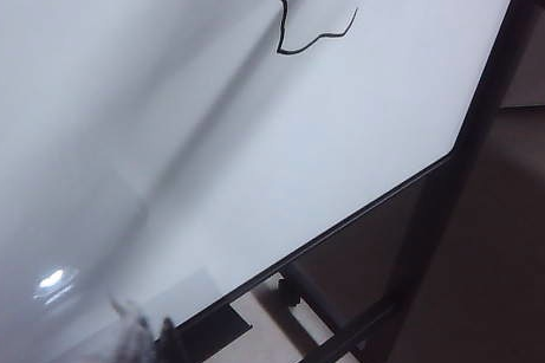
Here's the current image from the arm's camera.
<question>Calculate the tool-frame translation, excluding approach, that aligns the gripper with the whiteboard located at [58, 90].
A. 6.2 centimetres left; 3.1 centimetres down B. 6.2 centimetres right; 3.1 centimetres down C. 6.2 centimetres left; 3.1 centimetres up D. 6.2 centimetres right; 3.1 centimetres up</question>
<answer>A. 6.2 centimetres left; 3.1 centimetres down</answer>
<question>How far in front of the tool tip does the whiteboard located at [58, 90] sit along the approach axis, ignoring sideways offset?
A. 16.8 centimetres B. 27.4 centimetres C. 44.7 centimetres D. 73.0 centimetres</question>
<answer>A. 16.8 centimetres</answer>
